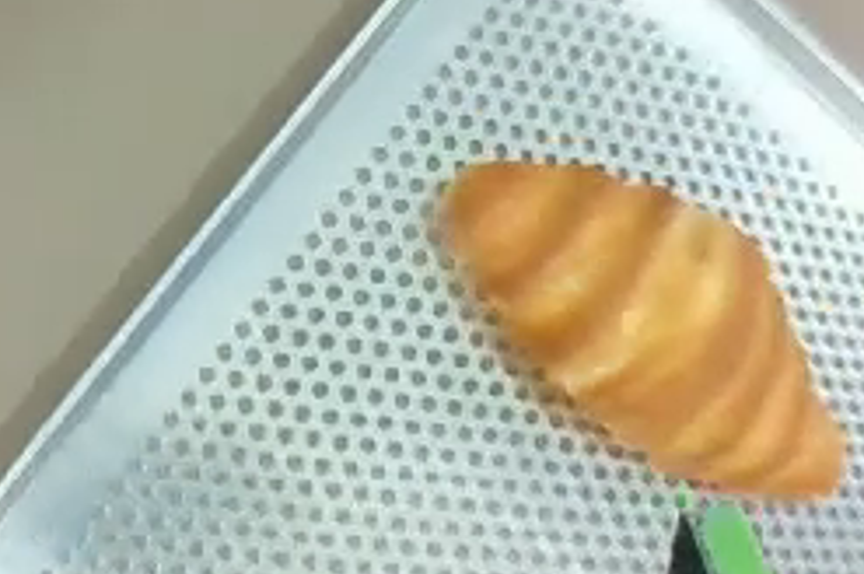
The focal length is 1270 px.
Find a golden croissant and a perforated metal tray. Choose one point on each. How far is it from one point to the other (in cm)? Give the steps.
Golden croissant: at (631, 292), depth ~ 33.2 cm
Perforated metal tray: at (302, 474), depth ~ 35.2 cm
Offset in the image plane ~ 10.3 cm
Depth offset = 35.2 - 33.2 = 2.0 cm
Total distance = sqrt(offset in the image plane**2 + depth offset**2) = sqrt(10.3**2 + 2.0**2) = 10.5 cm
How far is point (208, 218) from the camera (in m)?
0.36
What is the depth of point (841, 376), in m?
0.39
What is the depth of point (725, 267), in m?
0.34
